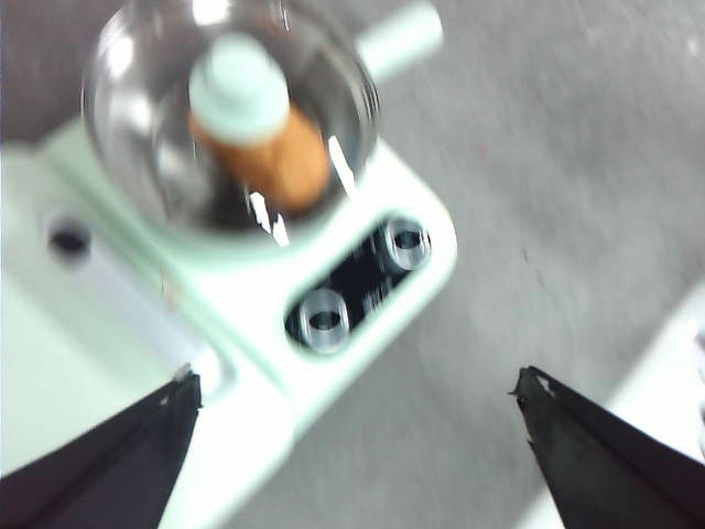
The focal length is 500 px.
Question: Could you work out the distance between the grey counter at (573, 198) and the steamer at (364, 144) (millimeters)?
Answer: 281 millimeters

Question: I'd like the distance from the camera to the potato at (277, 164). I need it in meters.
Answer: 0.282 meters

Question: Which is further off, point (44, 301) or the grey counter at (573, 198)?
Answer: the grey counter at (573, 198)

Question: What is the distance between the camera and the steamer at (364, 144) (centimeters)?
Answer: 29.0 centimeters

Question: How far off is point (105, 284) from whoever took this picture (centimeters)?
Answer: 26.3 centimeters

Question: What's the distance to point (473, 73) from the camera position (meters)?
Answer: 0.485 meters

